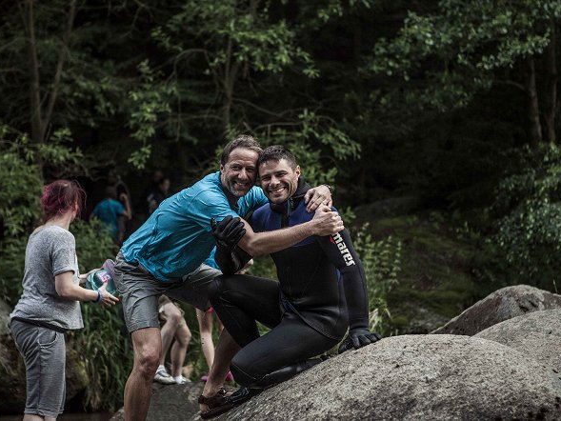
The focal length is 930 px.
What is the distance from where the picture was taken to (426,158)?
628 inches

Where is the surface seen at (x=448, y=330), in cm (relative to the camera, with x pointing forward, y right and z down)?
(787, 141, 102)

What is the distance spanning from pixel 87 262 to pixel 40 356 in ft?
17.4

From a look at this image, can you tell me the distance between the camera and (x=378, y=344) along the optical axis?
4704 millimetres

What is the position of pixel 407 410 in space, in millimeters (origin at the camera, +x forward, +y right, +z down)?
(4282, 581, 916)

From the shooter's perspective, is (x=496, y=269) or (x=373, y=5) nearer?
(x=496, y=269)

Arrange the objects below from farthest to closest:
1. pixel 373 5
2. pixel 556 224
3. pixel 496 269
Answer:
1. pixel 373 5
2. pixel 496 269
3. pixel 556 224

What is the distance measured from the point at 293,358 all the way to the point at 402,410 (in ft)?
2.98

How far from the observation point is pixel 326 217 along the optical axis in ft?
15.9

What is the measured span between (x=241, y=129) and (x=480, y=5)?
13.1ft

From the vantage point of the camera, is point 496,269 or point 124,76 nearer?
point 496,269

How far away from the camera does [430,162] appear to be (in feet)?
51.2

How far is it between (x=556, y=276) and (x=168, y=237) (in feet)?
23.9

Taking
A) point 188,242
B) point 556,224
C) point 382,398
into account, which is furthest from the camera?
point 556,224

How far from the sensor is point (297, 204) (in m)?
5.22

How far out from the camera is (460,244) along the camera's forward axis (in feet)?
45.8

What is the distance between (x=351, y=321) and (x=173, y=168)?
42.9ft

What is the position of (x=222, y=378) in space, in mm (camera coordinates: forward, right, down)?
(5496, -342, 990)

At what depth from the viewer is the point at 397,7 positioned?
51.5 feet

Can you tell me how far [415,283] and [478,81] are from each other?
2.81 meters

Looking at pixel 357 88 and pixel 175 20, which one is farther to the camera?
pixel 357 88

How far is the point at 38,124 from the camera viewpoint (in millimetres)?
13793

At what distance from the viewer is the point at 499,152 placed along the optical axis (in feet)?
45.2
